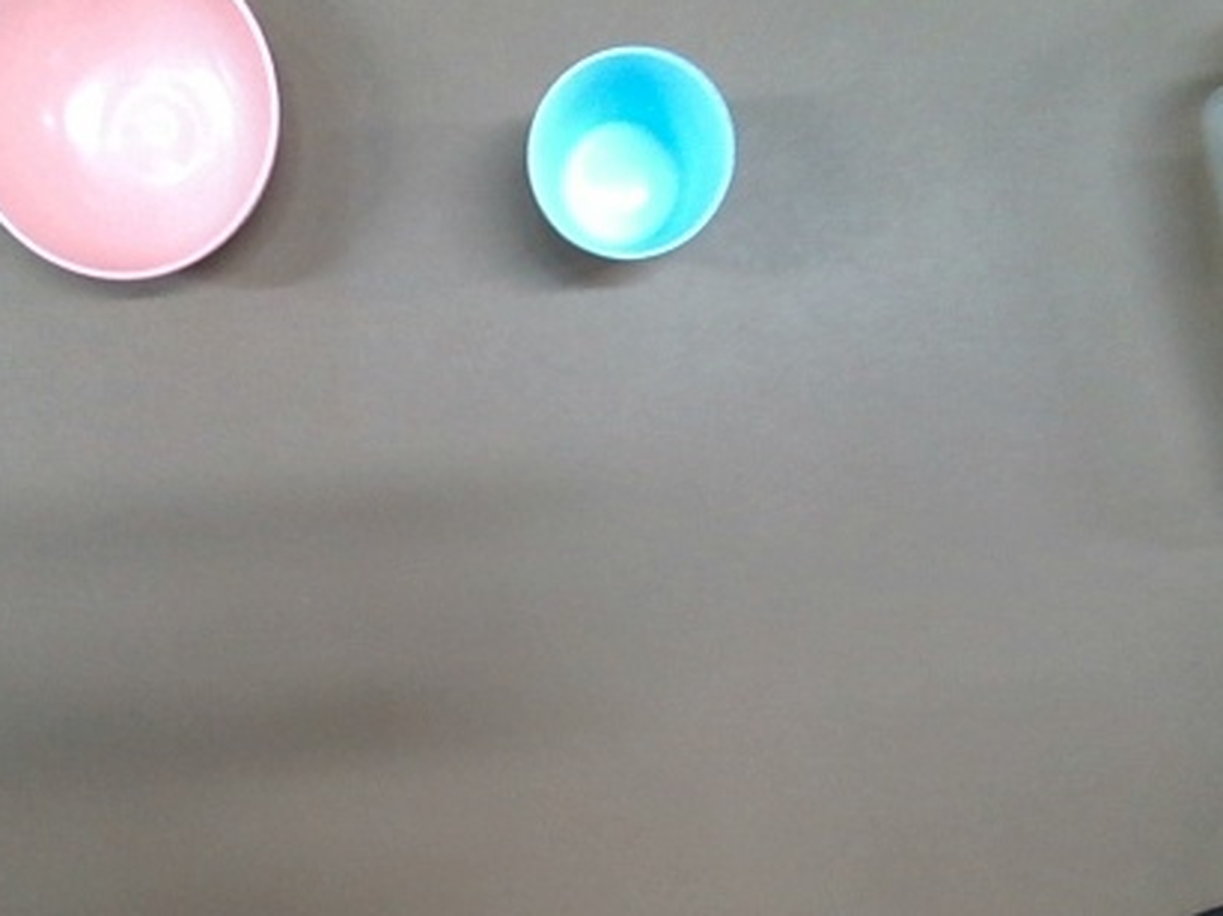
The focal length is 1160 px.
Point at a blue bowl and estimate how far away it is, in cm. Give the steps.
Location: (635, 138)
Endpoints: (630, 49), (630, 257)
Size in pixels = 257 − 49 = 208 px
True size ≈ 9.0 cm
Distance from the camera = focal length × true size ÷ size in pixels = 1160 × 9.0 ÷ 208 = 50.2 cm
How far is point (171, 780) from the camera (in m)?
0.581
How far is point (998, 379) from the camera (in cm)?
52.4
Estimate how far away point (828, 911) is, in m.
0.582
